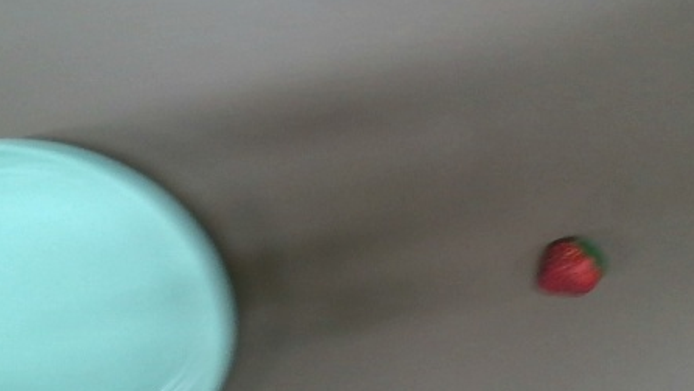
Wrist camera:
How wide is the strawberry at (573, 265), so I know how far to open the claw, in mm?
About 36 mm.
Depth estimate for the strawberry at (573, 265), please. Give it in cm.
About 34 cm.
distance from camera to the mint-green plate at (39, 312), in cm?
About 33 cm.
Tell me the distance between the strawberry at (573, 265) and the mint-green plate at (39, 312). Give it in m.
About 0.30 m.
